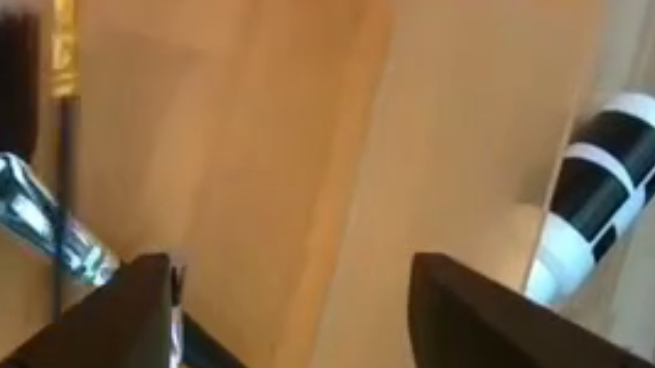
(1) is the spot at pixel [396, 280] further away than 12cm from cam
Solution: Yep
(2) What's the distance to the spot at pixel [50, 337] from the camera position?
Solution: I'd estimate 7.6cm.
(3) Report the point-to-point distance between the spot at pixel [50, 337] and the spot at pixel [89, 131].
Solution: Just about 13.4cm.
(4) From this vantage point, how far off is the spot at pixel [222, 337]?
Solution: I'd estimate 24.3cm.
